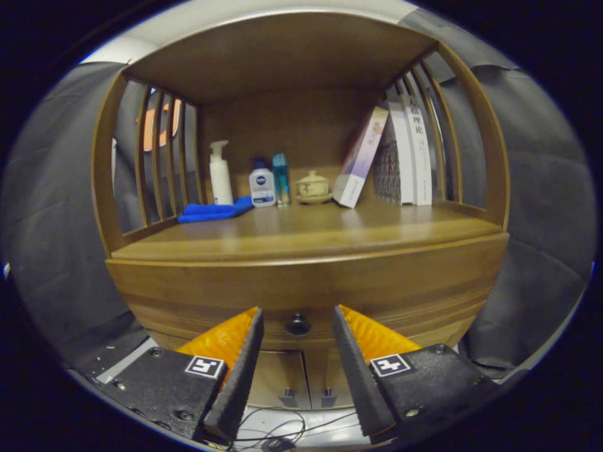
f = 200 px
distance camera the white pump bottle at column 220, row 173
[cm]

43.5 centimetres.

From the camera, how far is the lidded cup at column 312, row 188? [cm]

42.2 centimetres.

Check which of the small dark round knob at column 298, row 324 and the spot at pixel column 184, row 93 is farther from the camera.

The spot at pixel column 184, row 93.

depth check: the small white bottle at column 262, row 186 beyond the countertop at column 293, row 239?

Yes.

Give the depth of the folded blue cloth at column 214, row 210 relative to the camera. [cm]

37.4 centimetres.

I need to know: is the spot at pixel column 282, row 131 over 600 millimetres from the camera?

No.

